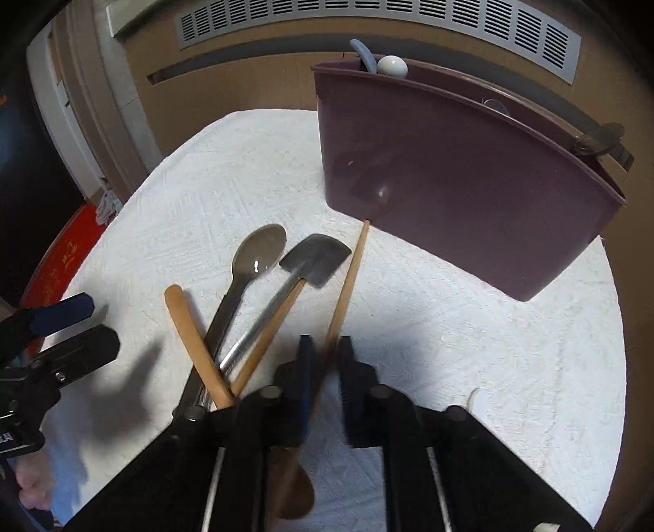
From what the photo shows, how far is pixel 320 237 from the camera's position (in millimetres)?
165

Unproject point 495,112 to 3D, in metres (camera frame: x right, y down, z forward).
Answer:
(0.070, -0.068, 0.069)

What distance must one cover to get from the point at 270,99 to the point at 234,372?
380 mm

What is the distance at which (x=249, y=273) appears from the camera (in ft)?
0.495

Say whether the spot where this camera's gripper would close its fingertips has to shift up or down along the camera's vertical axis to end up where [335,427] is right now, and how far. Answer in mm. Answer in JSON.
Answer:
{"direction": "down", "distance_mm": 35}

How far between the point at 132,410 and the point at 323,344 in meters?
0.128

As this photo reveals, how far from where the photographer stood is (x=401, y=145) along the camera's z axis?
0.111m

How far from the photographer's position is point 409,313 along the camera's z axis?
136 mm

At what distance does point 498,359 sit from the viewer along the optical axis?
11.6 cm

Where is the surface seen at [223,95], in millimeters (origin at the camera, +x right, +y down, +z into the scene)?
(-175, -314, 324)

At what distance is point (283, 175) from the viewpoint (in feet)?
0.683

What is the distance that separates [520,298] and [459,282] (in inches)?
1.97

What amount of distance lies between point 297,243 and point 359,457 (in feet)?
0.434

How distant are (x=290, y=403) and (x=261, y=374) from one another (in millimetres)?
53

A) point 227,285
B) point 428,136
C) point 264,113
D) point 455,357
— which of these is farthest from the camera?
point 264,113

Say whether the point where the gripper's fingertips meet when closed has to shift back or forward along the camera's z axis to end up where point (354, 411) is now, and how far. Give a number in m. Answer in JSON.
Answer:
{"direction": "back", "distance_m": 0.057}

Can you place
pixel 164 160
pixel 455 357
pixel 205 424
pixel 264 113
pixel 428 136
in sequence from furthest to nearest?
pixel 264 113 > pixel 164 160 > pixel 455 357 > pixel 428 136 > pixel 205 424

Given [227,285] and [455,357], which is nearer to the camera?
[455,357]

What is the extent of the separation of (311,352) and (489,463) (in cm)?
8.1

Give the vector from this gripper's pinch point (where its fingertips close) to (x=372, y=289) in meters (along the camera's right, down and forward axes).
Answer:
(0.026, -0.030, 0.016)

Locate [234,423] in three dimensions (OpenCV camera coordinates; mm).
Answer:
(-27, 43, 62)

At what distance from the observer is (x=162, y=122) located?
406 mm

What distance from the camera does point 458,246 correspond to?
13.9 cm

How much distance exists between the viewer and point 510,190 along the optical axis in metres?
0.091

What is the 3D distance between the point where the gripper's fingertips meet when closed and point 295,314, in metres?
0.026

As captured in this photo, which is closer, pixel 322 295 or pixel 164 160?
pixel 322 295

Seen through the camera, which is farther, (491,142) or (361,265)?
(361,265)
